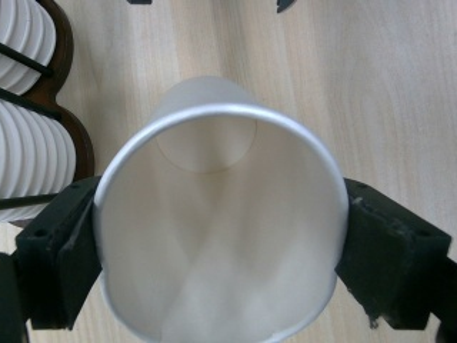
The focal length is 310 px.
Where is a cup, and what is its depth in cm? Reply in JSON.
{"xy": [220, 202], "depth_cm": 17.9}
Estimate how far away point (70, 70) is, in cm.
25.9
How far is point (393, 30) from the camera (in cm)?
21.0
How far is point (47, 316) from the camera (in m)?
0.07
